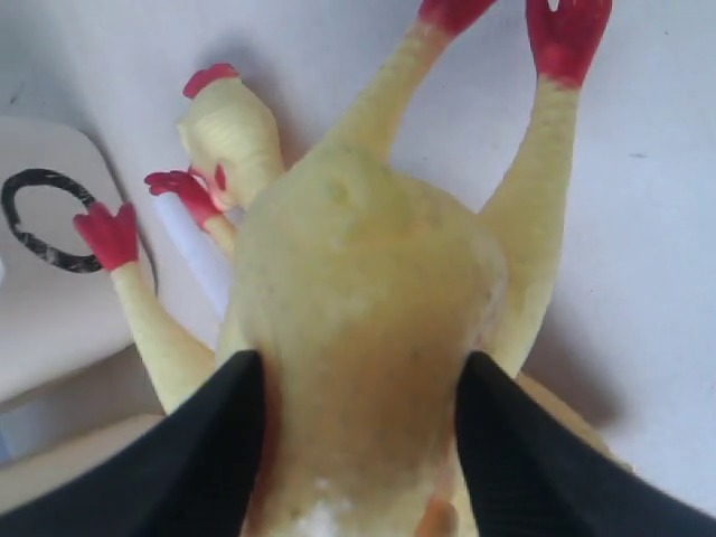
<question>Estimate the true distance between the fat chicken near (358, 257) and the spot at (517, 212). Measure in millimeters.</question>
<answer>Best guess: 65 millimetres.</answer>
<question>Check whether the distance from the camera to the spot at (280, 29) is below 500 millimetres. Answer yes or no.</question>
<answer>yes</answer>
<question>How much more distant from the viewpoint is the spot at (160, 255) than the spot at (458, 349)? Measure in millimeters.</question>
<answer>That's about 245 millimetres.</answer>
